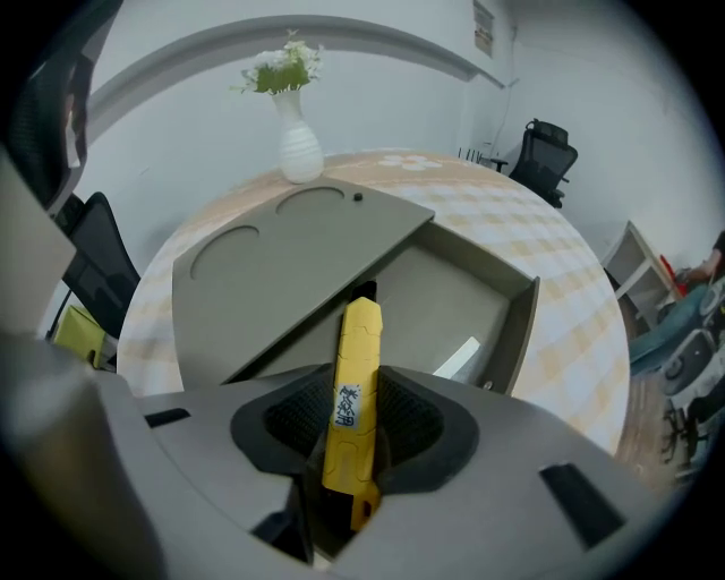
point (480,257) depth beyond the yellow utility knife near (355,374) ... 3.5 centimetres
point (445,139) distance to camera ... 130.3 centimetres
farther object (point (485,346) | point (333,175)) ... Point (333,175)
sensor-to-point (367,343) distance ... 10.2 centimetres
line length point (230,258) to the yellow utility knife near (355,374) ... 14.0 centimetres
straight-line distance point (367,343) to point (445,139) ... 210.2 centimetres
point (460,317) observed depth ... 13.0 centimetres
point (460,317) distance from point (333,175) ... 40.6 centimetres
